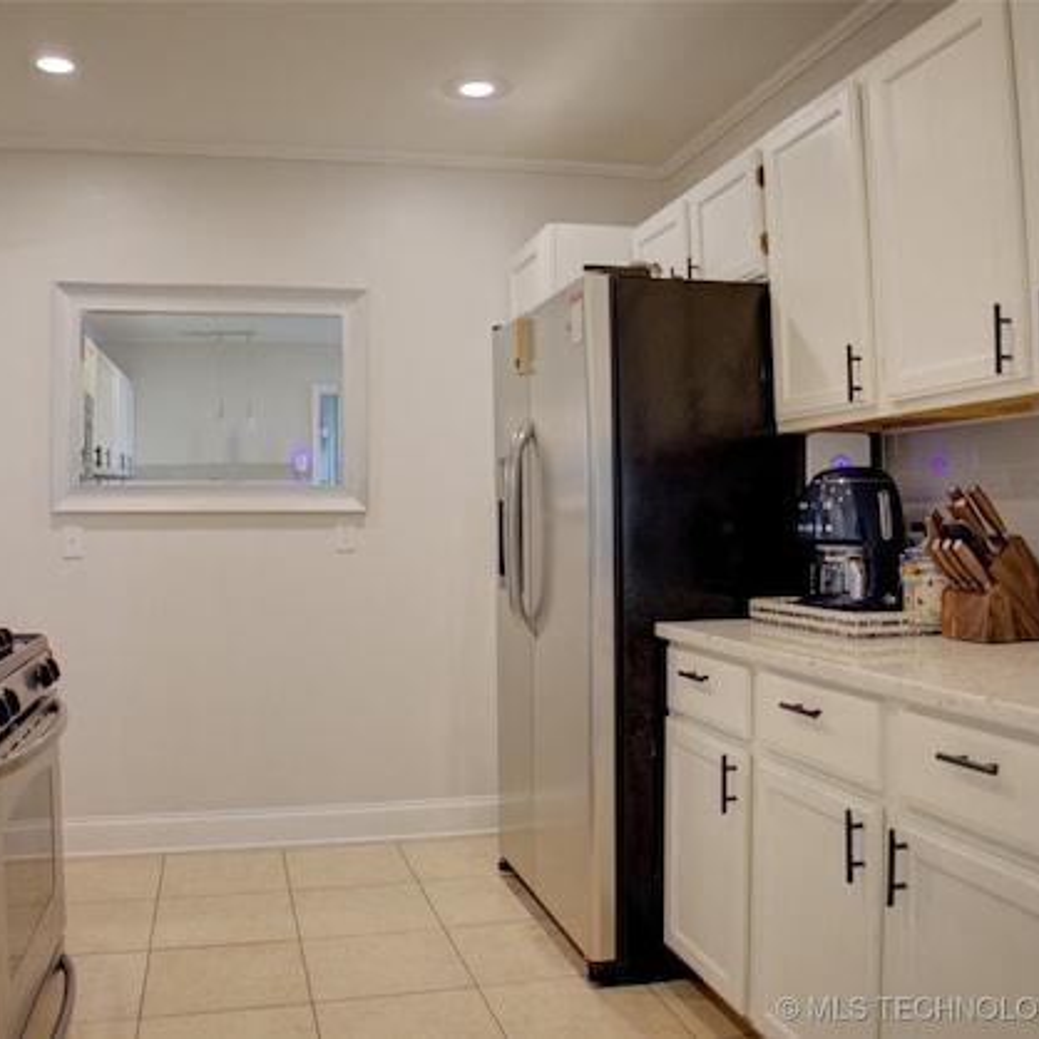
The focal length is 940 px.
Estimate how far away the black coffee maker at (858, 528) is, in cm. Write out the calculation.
Edge pixels: (852, 466), (852, 609)
True size ≈ 34.1 cm
Apparent size = 609 - 466 = 143 px
Distance from the camera = focal length × true size / apparent size = 940 × 34.1 / 143 = 224.2 cm
